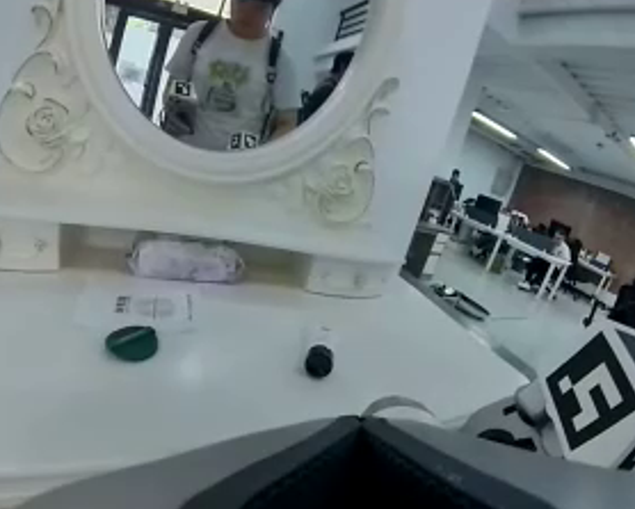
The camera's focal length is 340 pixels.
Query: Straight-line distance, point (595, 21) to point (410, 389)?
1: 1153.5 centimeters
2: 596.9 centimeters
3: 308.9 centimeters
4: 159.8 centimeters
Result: 3
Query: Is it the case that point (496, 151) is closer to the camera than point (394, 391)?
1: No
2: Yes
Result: 1
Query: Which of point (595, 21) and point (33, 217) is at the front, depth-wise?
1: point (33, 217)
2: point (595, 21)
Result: 1
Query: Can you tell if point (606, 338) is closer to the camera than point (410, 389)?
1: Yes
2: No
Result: 1
